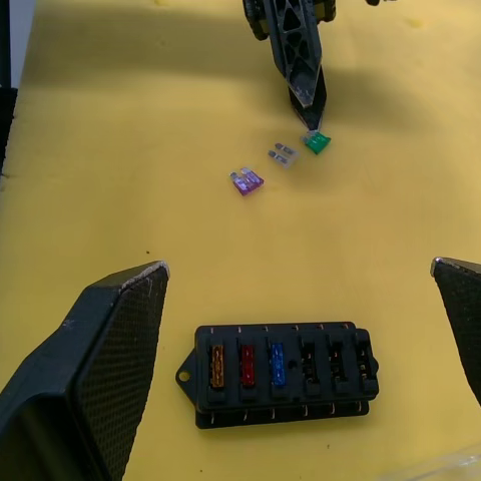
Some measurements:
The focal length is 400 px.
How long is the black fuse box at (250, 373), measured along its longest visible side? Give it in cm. It's 10.5 centimetres long.
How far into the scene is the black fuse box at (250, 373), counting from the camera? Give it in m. 0.191 metres.
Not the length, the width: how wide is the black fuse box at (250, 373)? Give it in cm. Somewhere near 4.9 centimetres.
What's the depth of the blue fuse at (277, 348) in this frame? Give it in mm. About 200 millimetres.
